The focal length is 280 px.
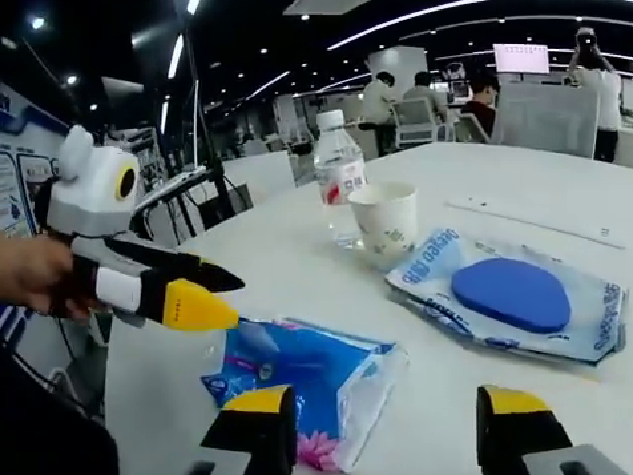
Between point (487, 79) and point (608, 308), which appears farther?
point (487, 79)

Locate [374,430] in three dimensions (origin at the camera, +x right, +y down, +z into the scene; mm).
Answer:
(31, 122, 146)

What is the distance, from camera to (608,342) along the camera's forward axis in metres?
0.10

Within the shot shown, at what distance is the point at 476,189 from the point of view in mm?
465

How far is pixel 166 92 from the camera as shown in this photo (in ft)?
13.34

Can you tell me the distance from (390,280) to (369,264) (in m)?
0.07

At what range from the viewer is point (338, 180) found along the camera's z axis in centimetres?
33.6

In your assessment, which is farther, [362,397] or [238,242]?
[238,242]

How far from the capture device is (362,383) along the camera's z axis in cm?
15.3

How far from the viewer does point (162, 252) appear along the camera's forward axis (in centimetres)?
21.8

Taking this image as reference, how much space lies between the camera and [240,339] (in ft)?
0.68

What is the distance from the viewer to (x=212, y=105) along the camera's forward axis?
4980 millimetres

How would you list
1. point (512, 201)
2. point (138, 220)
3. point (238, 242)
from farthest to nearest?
1. point (138, 220)
2. point (238, 242)
3. point (512, 201)

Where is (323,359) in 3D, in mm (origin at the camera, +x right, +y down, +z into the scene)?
(2, 73, 159)

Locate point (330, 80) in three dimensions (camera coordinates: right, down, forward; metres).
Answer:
(0.128, -3.373, 5.400)

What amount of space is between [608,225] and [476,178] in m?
0.31

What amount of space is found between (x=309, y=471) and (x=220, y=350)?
0.529ft

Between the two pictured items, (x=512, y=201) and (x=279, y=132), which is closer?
(x=512, y=201)

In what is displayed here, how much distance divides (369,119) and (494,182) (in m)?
3.33

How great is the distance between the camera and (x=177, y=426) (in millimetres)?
182

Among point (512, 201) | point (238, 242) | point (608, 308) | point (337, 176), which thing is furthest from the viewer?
point (238, 242)

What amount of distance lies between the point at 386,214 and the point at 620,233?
1.139 feet

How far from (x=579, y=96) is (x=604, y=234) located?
2.608 ft
